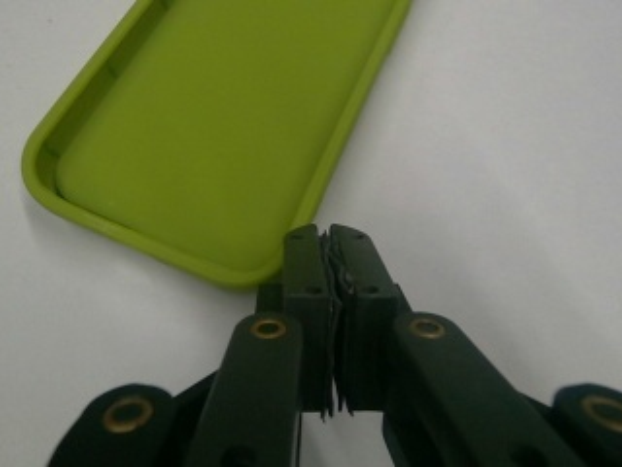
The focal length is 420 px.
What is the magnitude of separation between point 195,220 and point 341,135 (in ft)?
0.163

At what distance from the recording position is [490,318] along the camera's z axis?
11.6 cm

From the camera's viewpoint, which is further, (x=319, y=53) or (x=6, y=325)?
(x=319, y=53)

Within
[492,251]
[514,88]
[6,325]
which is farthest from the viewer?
[514,88]

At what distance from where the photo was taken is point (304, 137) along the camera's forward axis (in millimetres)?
129

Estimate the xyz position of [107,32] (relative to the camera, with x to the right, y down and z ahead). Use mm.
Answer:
(-67, -67, 136)

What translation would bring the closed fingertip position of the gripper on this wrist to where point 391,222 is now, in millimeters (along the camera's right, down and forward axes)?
(21, -10, 10)

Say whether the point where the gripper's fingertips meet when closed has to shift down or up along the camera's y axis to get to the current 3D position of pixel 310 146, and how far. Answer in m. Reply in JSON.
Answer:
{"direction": "up", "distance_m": 0.033}

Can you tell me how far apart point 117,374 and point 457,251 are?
0.096 metres

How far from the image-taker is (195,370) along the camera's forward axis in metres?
0.104

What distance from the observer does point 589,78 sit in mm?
148

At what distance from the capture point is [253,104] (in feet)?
0.431

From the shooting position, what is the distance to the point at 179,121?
125mm

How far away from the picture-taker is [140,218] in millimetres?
108

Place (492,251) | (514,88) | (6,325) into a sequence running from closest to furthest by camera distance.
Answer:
1. (6,325)
2. (492,251)
3. (514,88)

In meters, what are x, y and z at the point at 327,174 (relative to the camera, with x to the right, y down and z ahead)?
(0.004, -0.016, 0.117)

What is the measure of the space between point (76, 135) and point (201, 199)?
0.142ft

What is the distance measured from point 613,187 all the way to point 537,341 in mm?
57

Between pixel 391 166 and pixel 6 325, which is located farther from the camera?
pixel 391 166

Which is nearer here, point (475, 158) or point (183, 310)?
point (183, 310)

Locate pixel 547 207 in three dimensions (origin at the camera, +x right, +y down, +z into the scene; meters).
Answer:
(0.070, -0.008, 0.129)

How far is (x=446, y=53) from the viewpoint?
0.146 m

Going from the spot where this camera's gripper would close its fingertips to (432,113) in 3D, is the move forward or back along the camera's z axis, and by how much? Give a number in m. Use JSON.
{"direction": "forward", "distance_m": 0.024}

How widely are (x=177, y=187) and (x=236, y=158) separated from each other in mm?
19

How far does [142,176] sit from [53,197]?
2.4cm

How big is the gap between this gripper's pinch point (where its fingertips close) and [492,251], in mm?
50

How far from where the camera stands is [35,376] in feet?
0.327
